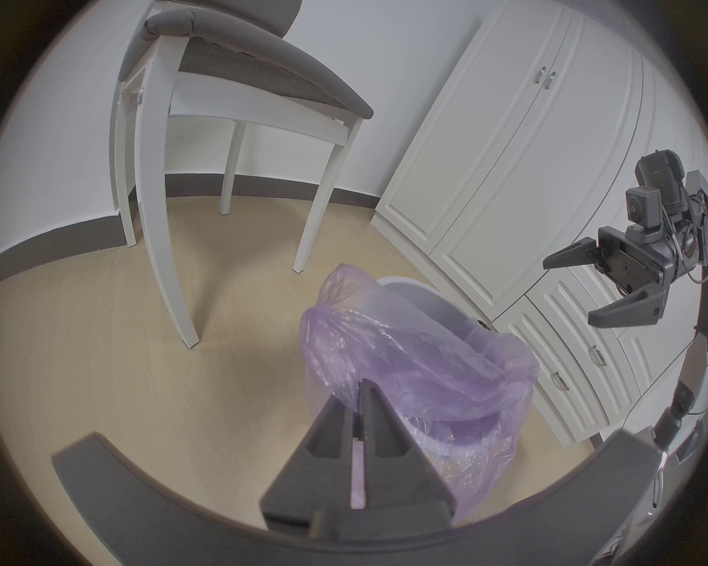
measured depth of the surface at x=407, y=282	273 millimetres.
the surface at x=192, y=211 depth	517 millimetres.
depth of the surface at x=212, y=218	540 millimetres.
